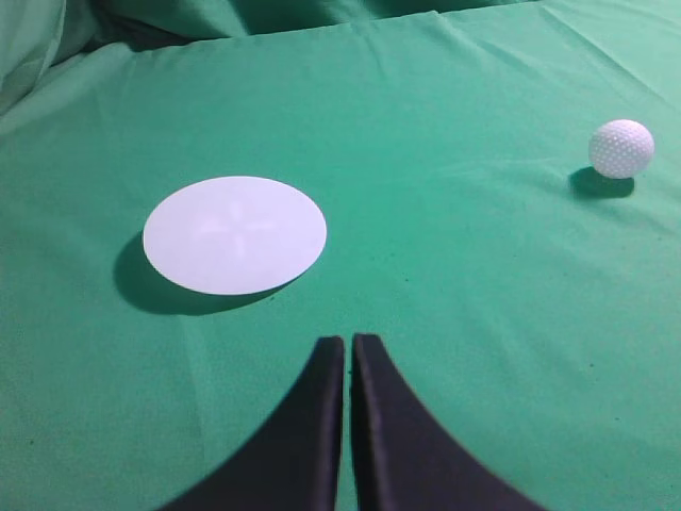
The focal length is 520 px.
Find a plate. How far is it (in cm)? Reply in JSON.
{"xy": [235, 233], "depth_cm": 34.4}
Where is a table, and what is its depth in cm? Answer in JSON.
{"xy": [459, 266], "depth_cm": 31.6}
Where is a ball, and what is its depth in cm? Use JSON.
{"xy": [620, 146], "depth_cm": 34.6}
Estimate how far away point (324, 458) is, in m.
0.072
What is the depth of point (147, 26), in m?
0.645
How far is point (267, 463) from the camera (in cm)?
7.0
